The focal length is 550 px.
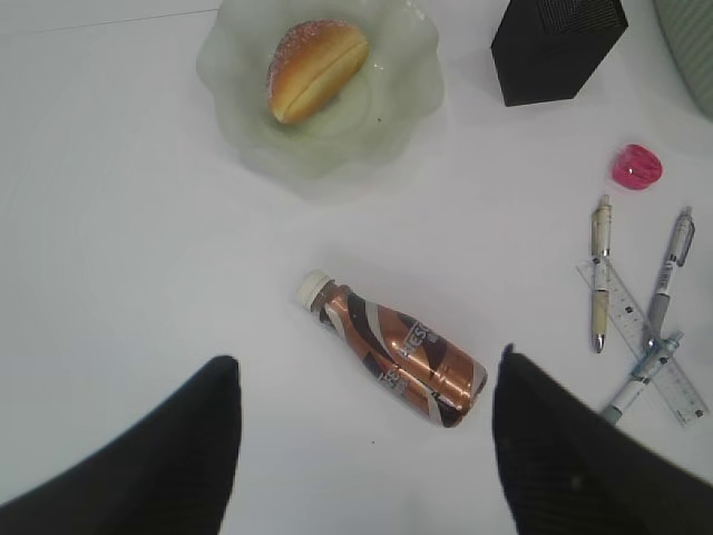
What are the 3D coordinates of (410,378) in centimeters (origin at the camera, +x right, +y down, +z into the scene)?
(4.1, 9.9, 41.8)

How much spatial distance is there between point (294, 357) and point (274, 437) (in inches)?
2.60

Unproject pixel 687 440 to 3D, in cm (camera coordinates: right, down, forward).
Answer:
(27.9, 16.2, 46.6)

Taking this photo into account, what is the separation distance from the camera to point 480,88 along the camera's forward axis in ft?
1.807

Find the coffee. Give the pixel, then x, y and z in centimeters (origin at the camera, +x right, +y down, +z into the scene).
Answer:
(390, 348), at (2.6, 7.7, 42.2)

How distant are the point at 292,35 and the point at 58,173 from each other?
0.814 feet

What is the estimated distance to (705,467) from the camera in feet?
1.513

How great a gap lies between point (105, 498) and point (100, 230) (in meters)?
0.472

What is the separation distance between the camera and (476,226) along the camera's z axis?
1.671 feet

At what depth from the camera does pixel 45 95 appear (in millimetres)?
527

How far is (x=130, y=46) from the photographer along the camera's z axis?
546 millimetres

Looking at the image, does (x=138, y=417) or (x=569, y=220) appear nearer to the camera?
(x=138, y=417)

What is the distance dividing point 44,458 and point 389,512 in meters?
0.279

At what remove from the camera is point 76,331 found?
46.9 cm

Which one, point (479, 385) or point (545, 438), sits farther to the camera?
point (479, 385)

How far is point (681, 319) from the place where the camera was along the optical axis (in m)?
0.494

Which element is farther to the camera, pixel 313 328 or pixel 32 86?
pixel 32 86

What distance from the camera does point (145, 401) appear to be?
456 mm
